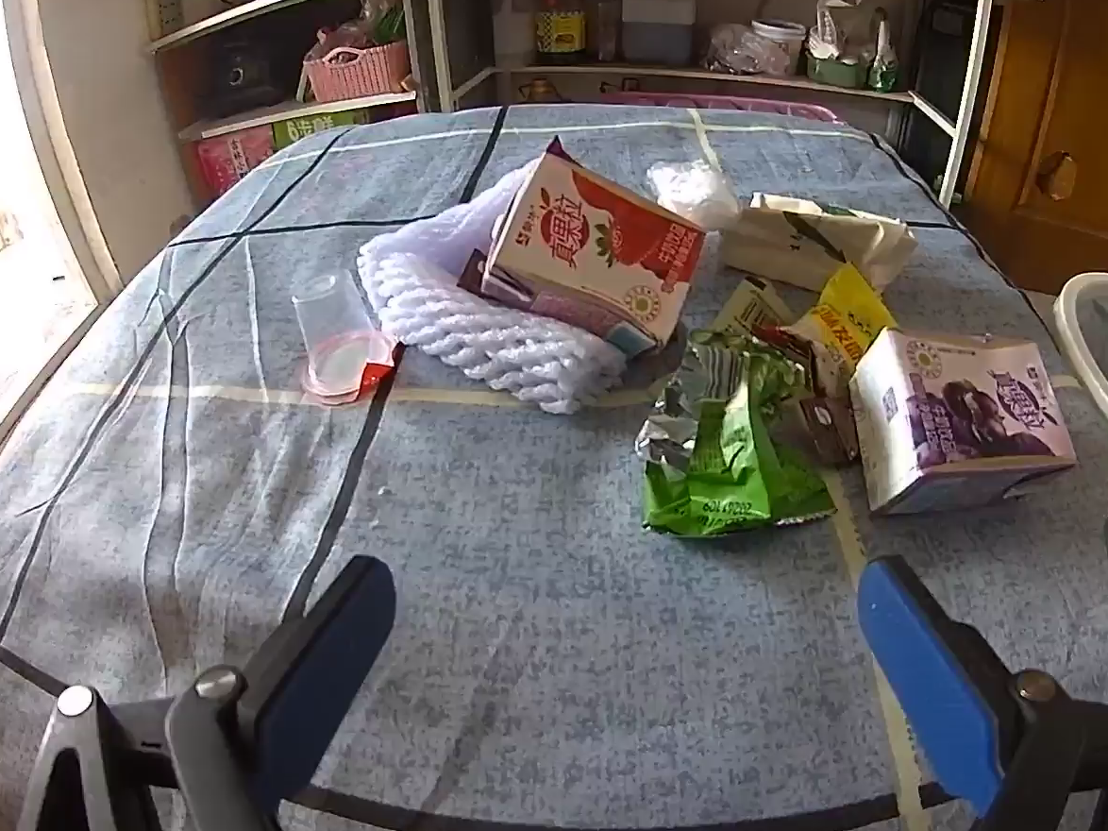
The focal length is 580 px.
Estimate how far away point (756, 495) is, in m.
0.159
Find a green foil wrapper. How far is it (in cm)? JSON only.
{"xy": [717, 477], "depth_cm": 16.5}
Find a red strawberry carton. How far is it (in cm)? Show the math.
Pixel: (581, 250)
Edges: (510, 207), (681, 305)
Span in pixels = sqrt((681 - 510)^2 + (305 - 207)^2) = 197 px
Actual span ≈ 7.2 cm
Depth = focal length * actual span / span in pixels = 580 * 7.2 / 197 = 21.2 cm
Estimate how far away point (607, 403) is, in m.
0.215
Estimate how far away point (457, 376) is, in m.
0.228
